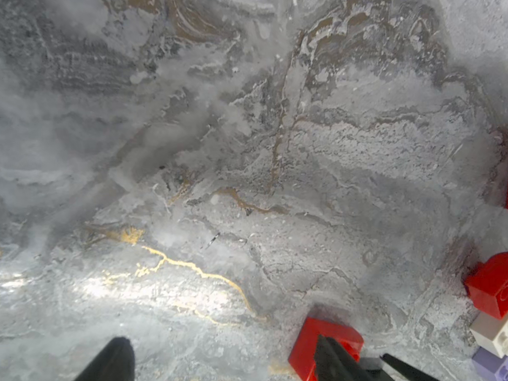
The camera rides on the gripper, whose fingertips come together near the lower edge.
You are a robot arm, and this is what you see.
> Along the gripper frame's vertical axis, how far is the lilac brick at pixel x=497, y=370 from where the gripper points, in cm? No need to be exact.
down 17 centimeters
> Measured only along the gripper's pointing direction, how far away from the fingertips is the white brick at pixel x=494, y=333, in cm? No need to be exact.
11 centimeters
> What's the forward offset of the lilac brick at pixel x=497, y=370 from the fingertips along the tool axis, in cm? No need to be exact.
10 centimeters
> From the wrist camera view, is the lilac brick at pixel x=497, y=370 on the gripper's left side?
no
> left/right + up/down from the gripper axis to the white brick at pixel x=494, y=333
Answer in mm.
right 241 millimeters; down 129 millimeters
